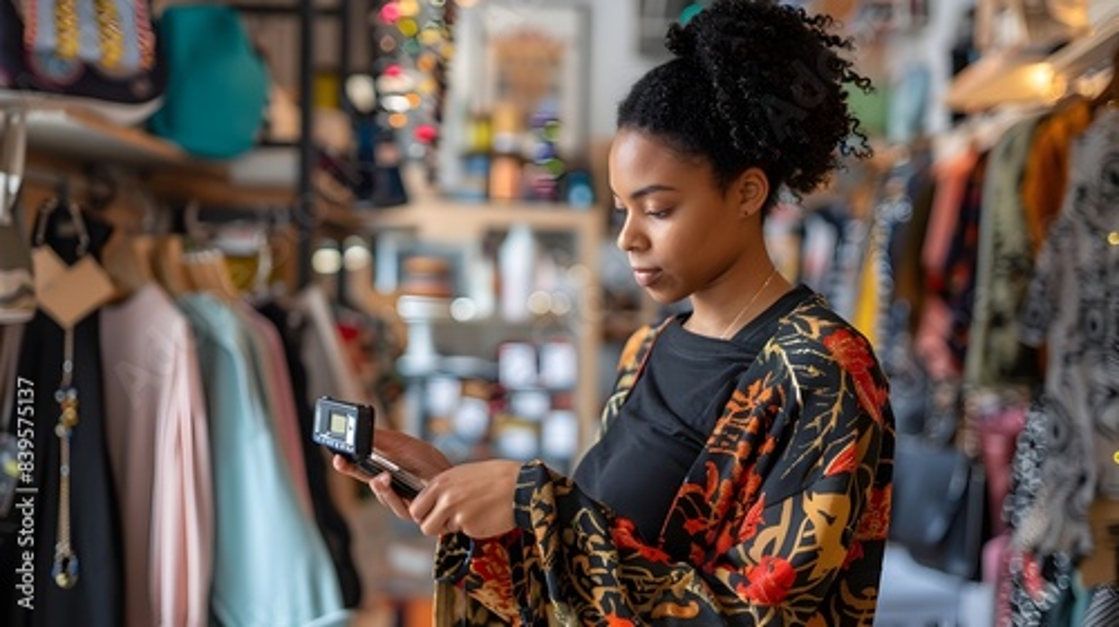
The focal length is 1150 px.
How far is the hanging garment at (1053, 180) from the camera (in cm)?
193.4
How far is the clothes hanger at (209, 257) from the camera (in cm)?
162.7
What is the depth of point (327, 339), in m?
1.875
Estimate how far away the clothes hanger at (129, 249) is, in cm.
146.2
